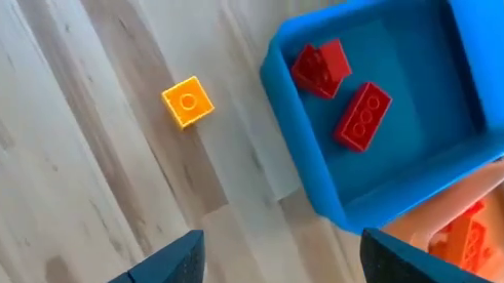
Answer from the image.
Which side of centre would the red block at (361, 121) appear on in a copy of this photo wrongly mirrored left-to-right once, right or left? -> left
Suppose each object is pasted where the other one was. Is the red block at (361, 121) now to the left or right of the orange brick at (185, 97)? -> left
